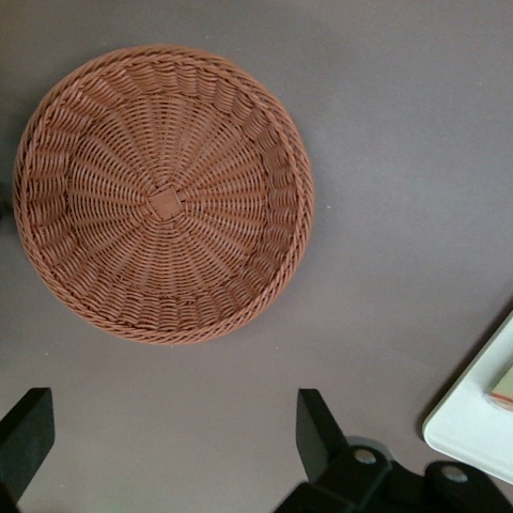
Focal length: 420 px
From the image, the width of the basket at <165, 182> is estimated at 0.289 meters.
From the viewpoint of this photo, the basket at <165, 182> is 0.433 meters away.
